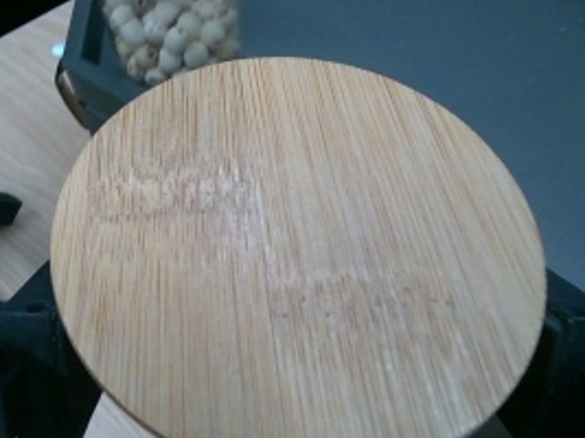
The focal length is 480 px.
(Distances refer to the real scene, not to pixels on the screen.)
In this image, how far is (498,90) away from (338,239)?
0.194 meters

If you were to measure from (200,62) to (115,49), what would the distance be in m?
0.041

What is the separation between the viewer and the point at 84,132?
376mm

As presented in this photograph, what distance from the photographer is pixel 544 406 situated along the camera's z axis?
0.079 m

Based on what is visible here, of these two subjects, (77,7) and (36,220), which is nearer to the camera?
(77,7)

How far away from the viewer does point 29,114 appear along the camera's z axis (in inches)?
15.28

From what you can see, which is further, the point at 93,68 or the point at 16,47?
the point at 16,47

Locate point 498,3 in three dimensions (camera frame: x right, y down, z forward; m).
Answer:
(0.114, -0.121, 0.280)

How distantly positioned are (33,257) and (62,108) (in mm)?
155

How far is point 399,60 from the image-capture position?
0.246 m

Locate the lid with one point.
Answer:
(292, 263)

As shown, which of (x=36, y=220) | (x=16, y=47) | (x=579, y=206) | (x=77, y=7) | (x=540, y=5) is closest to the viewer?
(x=579, y=206)

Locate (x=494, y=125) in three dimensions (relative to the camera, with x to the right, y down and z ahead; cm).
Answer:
(8.7, -4.0, 21.7)

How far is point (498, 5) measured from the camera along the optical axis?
27.8 cm

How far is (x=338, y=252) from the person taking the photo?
0.069 m

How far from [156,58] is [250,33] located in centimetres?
7.0

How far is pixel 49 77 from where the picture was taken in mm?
419

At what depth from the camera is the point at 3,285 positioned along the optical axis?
0.949 ft
